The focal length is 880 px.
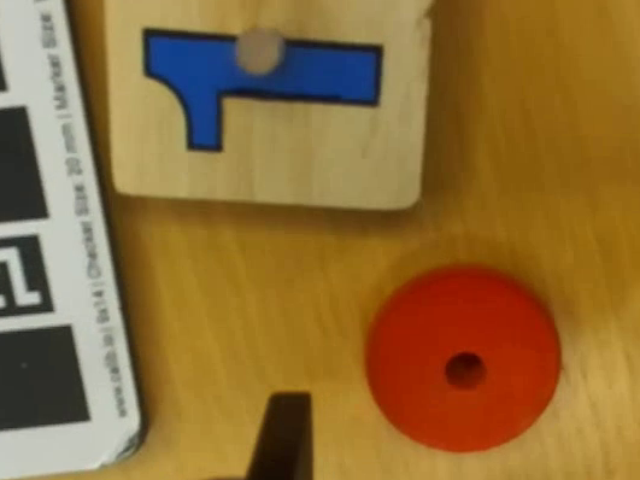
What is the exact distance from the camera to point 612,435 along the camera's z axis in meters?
0.17

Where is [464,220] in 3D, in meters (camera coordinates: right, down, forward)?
(0.027, -0.004, 0.165)

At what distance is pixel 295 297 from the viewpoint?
0.560 ft

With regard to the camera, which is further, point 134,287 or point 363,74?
point 134,287

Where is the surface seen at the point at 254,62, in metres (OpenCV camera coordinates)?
(-0.010, -0.027, 0.139)

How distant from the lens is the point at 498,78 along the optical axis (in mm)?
159

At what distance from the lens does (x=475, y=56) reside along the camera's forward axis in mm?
158

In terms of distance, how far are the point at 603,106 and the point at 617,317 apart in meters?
0.04

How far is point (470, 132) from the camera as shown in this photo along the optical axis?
0.16 metres

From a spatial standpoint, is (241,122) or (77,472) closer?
(241,122)

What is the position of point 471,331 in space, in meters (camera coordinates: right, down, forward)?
(0.028, 0.017, 0.160)

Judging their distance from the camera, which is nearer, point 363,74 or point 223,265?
point 363,74

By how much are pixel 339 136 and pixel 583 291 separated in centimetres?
5.7

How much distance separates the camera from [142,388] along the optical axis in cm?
17.7

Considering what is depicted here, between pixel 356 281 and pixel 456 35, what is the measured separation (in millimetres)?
49

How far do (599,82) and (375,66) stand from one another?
42 millimetres

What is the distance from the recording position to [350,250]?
16.8 centimetres

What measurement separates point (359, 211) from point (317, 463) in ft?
0.17

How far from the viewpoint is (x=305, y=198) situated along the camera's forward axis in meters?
0.15

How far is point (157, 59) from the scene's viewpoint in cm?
15.1

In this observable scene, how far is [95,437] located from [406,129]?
0.08 metres
